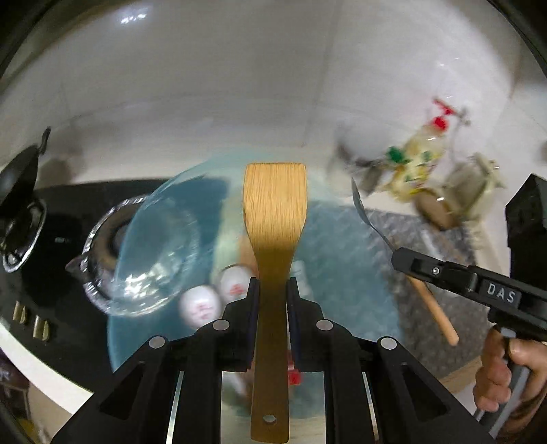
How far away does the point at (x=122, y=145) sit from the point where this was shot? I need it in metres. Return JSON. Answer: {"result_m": 0.378}
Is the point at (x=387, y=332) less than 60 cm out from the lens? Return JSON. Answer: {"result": true}
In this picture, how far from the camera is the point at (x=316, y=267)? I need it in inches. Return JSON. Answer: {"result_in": 12.4}
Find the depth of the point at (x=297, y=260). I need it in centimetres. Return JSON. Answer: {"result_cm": 31.6}
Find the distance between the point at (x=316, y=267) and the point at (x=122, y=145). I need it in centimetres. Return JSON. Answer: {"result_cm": 50.2}
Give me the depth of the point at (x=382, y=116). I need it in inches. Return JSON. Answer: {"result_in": 14.4}
